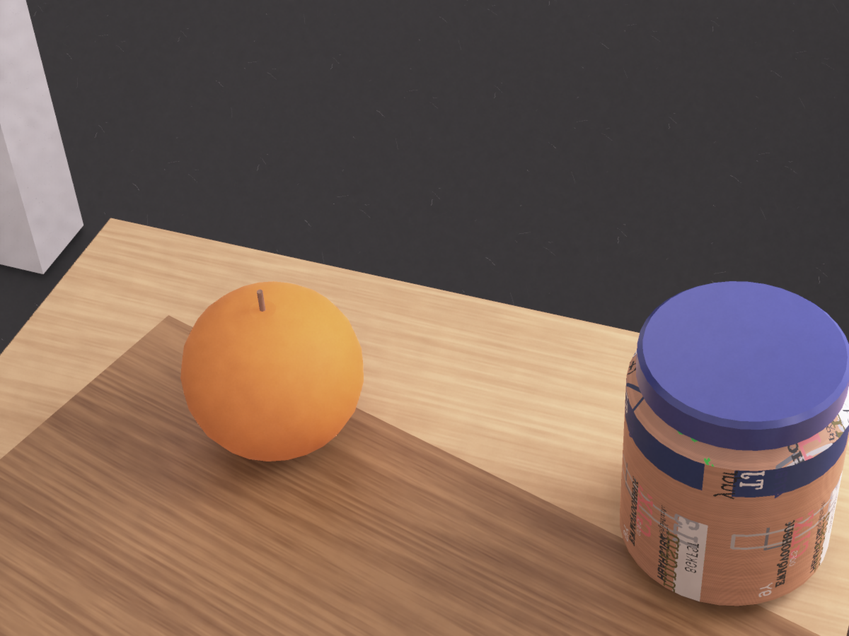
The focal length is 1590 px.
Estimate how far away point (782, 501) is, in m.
0.58
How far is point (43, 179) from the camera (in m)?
2.12
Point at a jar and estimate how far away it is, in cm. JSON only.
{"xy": [734, 442], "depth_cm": 56.5}
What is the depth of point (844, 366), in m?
0.58
